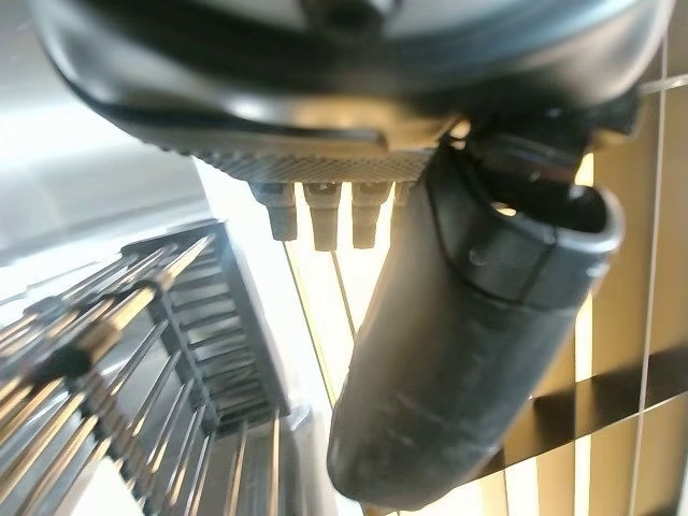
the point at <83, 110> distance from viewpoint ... 247 millimeters
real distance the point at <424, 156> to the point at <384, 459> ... 66 millimeters
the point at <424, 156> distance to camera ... 73 millimeters
